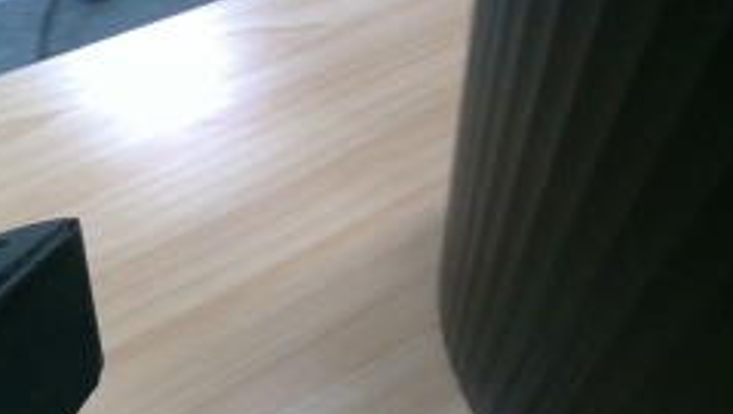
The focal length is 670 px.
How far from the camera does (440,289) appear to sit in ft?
0.786

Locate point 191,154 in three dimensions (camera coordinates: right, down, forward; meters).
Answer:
(-0.076, -0.022, 0.294)

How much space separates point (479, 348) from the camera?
201mm

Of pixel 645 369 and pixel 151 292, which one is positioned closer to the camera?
pixel 645 369

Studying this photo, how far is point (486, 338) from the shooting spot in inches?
7.72

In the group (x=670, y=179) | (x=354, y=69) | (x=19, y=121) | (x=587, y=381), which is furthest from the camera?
(x=354, y=69)

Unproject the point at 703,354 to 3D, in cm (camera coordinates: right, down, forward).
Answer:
(6.2, 2.7, 11.8)

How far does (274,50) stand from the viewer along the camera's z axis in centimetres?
34.2

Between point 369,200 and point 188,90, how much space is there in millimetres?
107

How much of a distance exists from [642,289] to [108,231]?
211 millimetres

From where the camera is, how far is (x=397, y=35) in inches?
13.95

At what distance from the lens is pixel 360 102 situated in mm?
320

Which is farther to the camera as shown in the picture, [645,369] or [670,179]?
[645,369]

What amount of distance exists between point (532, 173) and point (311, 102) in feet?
0.610

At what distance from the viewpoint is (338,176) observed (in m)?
0.290

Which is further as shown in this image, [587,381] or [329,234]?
[329,234]

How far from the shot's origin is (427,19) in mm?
365

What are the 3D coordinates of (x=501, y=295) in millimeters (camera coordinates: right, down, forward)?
(37, 24, 179)

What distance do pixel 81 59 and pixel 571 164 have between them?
27.6 cm

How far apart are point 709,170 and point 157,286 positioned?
20.4 cm

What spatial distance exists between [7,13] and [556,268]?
4.850 ft

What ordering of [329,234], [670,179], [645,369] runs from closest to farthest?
[670,179], [645,369], [329,234]

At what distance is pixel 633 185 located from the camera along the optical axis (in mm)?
108
